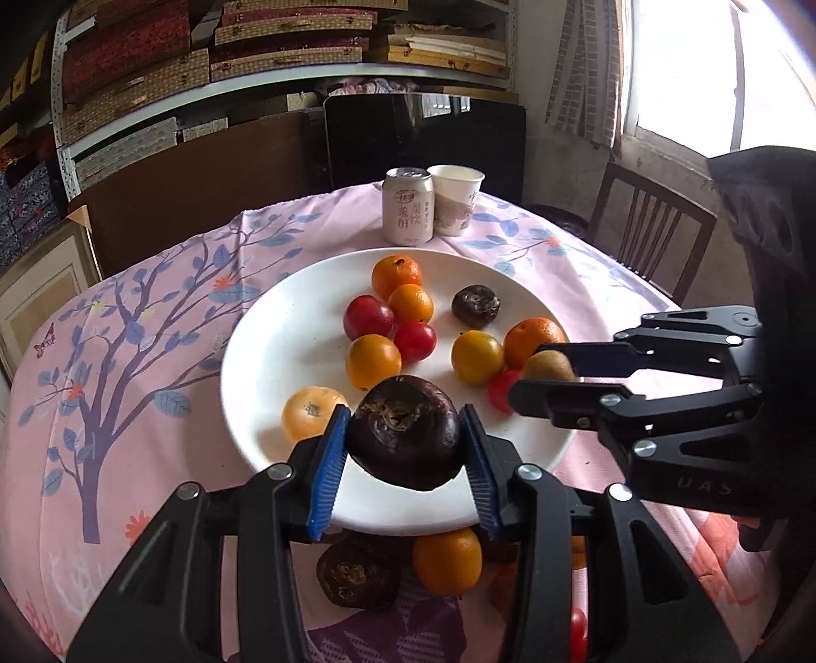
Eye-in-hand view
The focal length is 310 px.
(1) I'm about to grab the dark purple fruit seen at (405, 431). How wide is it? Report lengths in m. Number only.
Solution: 0.044
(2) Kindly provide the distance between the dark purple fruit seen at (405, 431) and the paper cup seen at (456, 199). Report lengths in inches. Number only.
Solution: 13.2
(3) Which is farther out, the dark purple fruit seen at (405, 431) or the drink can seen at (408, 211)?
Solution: drink can
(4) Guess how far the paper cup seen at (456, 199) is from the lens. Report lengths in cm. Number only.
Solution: 36.2
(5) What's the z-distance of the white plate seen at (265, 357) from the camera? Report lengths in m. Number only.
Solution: 0.219
